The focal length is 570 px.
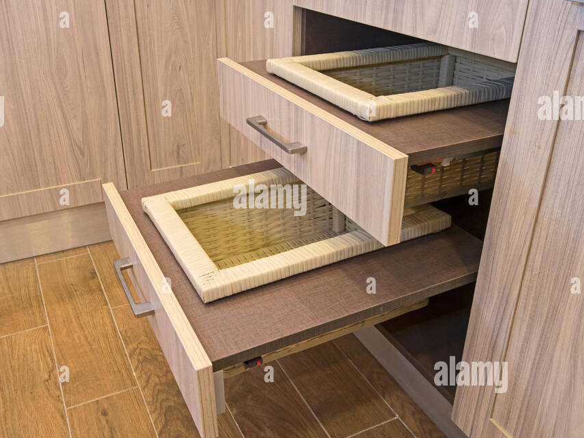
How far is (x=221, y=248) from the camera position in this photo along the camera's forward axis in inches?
40.2

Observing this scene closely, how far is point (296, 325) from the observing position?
729mm

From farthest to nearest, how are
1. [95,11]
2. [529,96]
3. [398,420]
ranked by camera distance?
[95,11]
[398,420]
[529,96]

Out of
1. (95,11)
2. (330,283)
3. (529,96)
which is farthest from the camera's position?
(95,11)

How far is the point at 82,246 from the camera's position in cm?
174

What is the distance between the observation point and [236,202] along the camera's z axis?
3.29 ft

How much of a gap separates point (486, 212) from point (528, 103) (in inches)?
23.1

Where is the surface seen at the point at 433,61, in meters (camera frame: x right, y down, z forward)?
(0.30, -0.33, 1.22)

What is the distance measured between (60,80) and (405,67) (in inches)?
35.3

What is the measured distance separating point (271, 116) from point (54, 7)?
32.1 inches

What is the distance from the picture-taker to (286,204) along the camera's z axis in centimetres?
106

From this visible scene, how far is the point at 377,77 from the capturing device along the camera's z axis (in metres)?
1.14

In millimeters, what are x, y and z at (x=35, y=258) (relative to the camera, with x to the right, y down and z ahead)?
(-774, 119, 1681)

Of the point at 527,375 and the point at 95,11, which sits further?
the point at 95,11

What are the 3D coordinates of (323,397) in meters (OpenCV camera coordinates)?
(0.07, 0.38, 1.20)

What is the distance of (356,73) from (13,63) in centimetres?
89

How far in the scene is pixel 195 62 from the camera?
1633mm

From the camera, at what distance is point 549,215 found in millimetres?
696

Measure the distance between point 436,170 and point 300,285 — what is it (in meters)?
0.28

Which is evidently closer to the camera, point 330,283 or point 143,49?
point 330,283

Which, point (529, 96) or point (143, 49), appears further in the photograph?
point (143, 49)

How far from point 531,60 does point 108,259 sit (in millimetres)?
1348

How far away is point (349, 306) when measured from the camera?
767 mm
